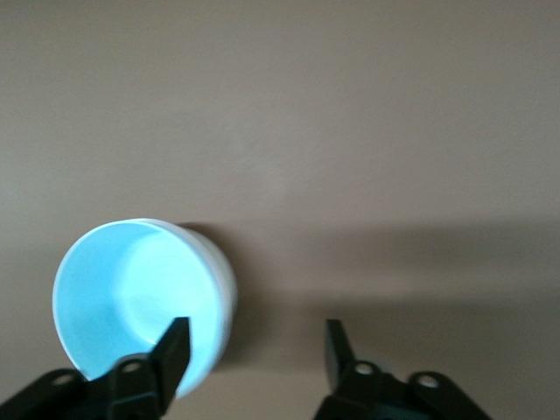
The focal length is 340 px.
The point at <210, 206> lies at roughly 274 mm from the camera.
From the camera's viewpoint, the closer of the point at <24, 363> and the point at <236, 406> is the point at <236, 406>.
From the viewpoint of this photo, the point at <393, 107> is 242 mm away.
